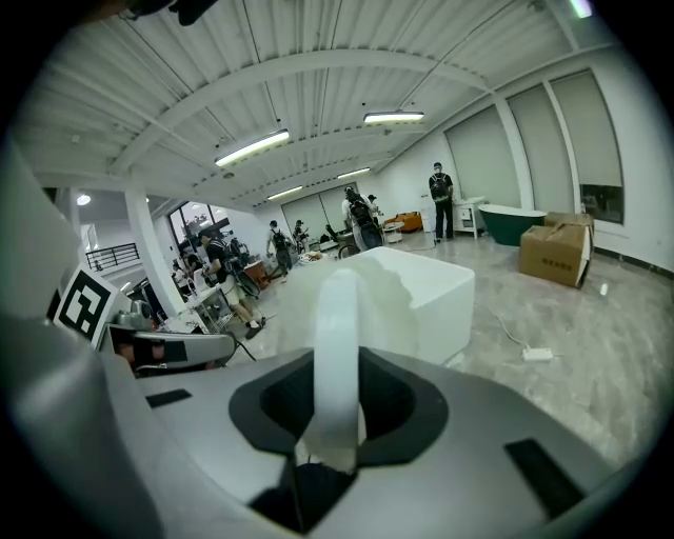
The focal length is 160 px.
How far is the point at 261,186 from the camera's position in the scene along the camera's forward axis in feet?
13.77

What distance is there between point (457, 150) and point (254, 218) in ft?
22.90

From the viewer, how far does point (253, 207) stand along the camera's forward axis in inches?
221.56

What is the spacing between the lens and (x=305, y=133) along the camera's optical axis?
2445mm

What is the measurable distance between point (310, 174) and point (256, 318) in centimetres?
450.5

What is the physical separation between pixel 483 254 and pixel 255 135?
13.641 ft

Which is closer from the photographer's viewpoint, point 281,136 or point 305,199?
point 281,136

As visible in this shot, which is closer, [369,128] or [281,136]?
[281,136]

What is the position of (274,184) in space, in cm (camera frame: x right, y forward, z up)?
(-206.5, 442.0, 271.9)

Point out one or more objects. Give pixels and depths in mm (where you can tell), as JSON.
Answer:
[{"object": "handle", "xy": [338, 315]}, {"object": "bathtub", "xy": [436, 295], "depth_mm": 756}]

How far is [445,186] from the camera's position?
9.419 feet

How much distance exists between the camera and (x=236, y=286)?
2.26m

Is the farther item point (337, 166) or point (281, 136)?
point (337, 166)

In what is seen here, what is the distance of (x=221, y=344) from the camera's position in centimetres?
13.0

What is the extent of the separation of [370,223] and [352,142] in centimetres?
267.6

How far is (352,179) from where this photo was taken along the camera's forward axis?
5857mm

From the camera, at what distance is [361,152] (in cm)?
406.0

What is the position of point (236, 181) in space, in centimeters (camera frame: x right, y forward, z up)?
(-254.2, 318.7, 220.1)
